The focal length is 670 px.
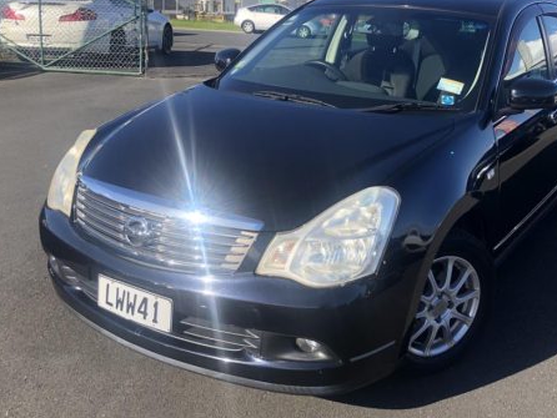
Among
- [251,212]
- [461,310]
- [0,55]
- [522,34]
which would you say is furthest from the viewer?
[0,55]

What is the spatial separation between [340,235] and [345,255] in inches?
3.0

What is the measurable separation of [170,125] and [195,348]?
113cm

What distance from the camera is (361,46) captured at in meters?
3.90

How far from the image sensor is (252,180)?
2673mm

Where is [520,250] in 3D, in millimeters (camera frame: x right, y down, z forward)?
(1639, 281, 4482)

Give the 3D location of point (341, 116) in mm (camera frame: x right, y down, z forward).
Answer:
(305, -447, 3230)

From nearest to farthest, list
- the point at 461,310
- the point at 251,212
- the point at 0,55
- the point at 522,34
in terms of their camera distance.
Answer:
the point at 251,212, the point at 461,310, the point at 522,34, the point at 0,55

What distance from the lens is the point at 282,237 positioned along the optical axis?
97.3 inches

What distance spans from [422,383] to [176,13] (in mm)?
38221

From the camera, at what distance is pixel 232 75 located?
4021mm

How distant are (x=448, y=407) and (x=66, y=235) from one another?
5.85 ft

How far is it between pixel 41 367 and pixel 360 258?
160 cm

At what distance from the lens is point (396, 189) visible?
2598 millimetres

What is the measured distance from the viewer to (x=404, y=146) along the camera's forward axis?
2.86m

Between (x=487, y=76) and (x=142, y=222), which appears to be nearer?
(x=142, y=222)

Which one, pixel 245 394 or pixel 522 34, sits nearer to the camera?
pixel 245 394

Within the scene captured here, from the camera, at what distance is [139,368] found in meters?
3.12

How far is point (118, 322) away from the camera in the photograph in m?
2.78

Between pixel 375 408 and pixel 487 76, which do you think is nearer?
pixel 375 408

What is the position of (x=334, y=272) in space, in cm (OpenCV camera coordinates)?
(20, 23, 244)

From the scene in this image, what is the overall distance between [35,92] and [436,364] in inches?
335

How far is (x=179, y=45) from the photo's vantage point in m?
18.7
